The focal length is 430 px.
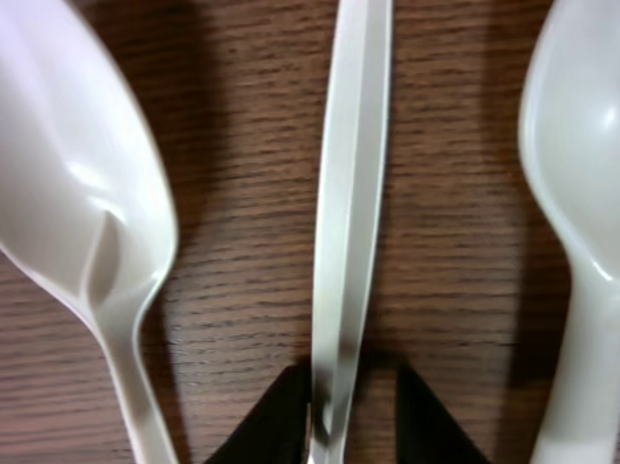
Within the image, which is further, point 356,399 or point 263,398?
point 356,399

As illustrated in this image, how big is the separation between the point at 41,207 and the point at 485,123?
0.080m

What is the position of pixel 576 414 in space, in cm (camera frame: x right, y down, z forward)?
(5.7, 3.9, 8.6)

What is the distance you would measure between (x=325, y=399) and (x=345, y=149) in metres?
0.055

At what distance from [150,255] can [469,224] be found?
6.0 centimetres

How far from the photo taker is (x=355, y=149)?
7.6cm

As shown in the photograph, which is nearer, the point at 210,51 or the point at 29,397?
the point at 210,51

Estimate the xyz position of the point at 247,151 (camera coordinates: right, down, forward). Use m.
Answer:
(-0.011, -0.015, 0.081)

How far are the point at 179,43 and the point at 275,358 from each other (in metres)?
0.066

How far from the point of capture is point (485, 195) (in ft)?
0.256

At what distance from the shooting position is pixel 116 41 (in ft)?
0.252

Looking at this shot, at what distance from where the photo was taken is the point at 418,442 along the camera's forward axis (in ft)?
0.207

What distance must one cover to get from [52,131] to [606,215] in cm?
9.3

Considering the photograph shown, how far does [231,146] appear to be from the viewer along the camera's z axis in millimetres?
81

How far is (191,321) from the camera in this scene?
0.095 metres

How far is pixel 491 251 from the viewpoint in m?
0.082

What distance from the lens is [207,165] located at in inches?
3.25

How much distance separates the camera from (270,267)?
89mm

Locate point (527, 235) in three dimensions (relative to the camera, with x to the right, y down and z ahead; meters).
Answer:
(0.042, 0.001, 0.080)

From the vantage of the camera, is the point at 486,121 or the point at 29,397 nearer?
the point at 486,121

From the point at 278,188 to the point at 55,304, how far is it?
0.057m
